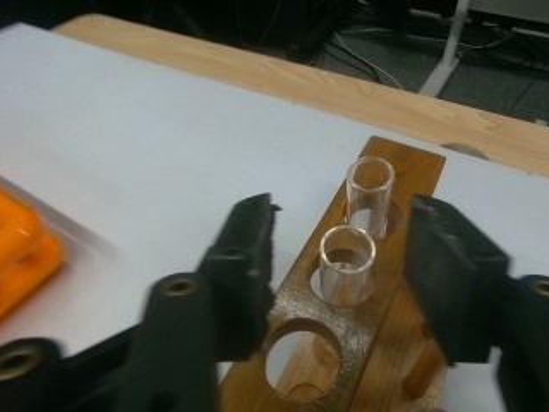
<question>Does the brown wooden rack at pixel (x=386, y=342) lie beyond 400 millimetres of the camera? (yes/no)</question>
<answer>No</answer>
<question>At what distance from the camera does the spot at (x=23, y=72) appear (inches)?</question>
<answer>Around 16 inches</answer>
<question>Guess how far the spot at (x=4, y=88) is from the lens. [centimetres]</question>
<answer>Around 39 centimetres</answer>
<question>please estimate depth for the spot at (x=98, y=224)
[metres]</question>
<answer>Around 0.26 metres</answer>
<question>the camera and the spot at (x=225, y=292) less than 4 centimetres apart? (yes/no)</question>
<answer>No</answer>
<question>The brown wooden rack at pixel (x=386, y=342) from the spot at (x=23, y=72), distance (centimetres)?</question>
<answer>Around 44 centimetres</answer>
